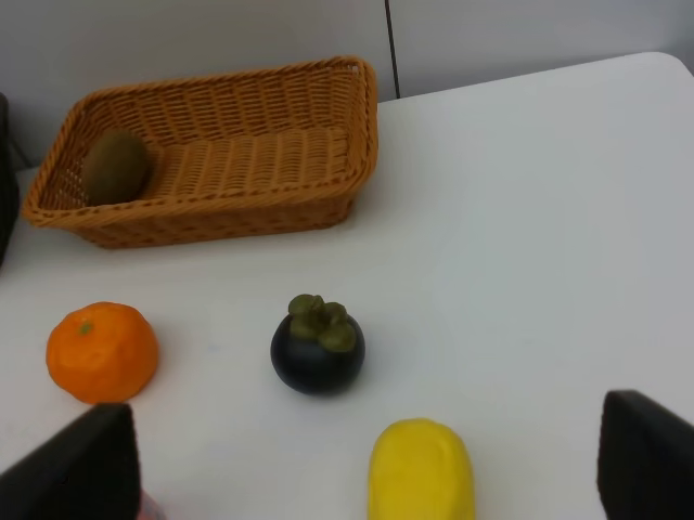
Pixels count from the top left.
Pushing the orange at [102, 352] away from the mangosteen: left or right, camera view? left
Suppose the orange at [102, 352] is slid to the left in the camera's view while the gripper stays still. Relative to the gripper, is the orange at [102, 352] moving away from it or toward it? away from it
